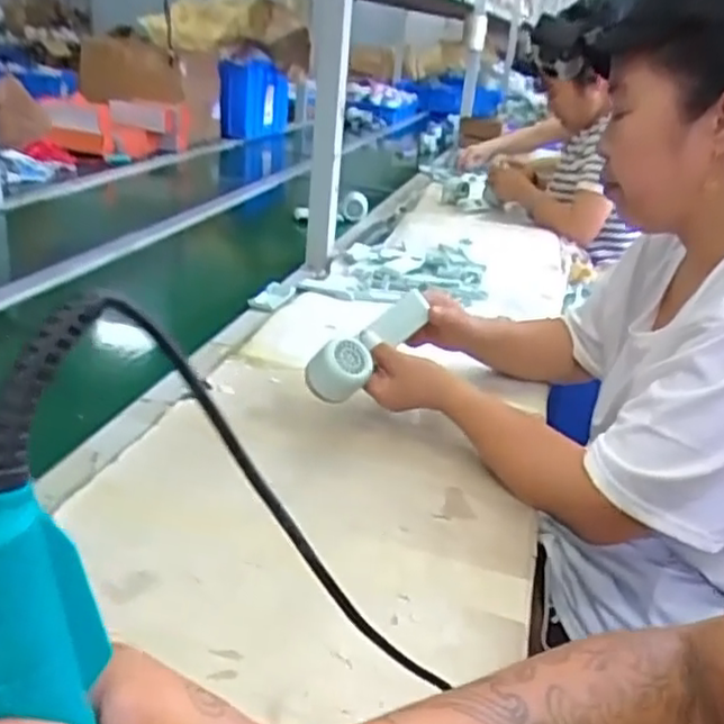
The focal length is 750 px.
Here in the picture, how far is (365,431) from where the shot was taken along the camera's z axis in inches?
32.89

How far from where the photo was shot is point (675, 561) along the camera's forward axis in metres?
0.78

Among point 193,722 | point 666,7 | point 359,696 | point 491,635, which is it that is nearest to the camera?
point 193,722

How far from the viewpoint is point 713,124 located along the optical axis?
2.264 feet

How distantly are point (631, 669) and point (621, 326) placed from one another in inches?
24.34

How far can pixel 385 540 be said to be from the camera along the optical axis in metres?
0.65

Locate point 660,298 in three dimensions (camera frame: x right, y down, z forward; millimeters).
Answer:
(339, -69, 867)

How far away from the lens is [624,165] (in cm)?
77.6

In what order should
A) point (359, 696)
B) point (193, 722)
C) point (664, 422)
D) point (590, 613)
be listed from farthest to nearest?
point (590, 613) > point (664, 422) > point (359, 696) > point (193, 722)

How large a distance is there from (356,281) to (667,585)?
2.399ft

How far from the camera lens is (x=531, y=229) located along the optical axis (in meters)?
1.87

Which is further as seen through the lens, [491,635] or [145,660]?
[491,635]

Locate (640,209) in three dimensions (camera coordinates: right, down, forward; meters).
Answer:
(0.283, -0.152, 0.785)

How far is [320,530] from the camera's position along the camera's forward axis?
0.65 metres

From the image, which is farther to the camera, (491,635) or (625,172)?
(625,172)

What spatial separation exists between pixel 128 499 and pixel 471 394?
1.212ft

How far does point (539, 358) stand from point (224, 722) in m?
0.83

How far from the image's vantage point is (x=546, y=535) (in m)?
0.93

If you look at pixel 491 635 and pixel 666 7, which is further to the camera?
pixel 666 7

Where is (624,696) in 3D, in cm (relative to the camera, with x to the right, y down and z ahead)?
(12.3, 15.7, 33.9)

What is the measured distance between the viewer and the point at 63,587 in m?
0.21

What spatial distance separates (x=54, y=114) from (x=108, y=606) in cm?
233.1

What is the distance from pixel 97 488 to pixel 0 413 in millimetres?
511
